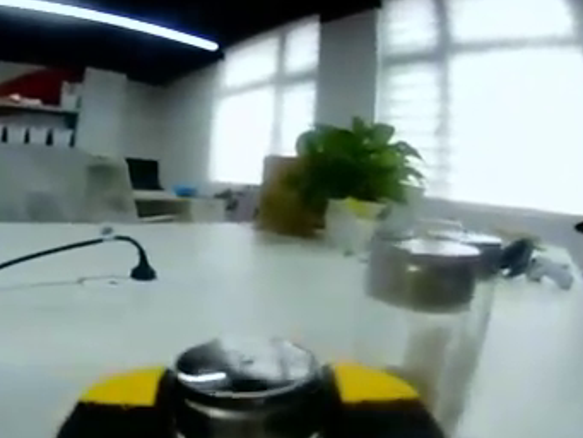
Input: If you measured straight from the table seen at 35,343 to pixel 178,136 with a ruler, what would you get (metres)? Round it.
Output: 5.08 metres.
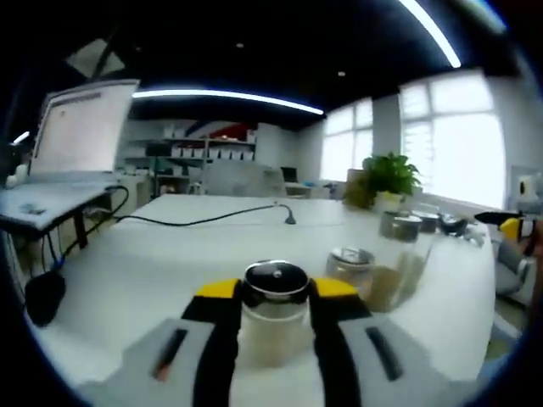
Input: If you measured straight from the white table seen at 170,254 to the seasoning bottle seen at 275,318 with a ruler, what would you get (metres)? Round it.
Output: 0.27 metres.
